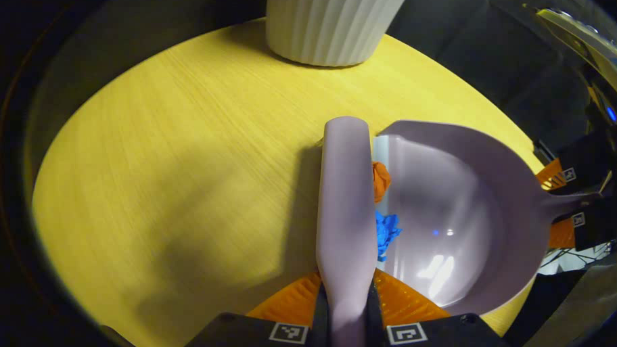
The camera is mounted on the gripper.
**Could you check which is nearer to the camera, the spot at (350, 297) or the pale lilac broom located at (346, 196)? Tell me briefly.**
Going with the spot at (350, 297).

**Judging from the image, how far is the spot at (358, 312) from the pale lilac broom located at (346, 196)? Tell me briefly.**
Around 68 millimetres.

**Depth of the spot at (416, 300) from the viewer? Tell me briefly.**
The camera is 77 millimetres from the spot at (416, 300).

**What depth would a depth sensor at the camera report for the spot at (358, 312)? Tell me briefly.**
The spot at (358, 312) sits about 81 millimetres away.

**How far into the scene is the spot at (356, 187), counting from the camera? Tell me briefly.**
About 112 millimetres.

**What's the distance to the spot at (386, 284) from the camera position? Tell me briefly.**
Roughly 98 millimetres.

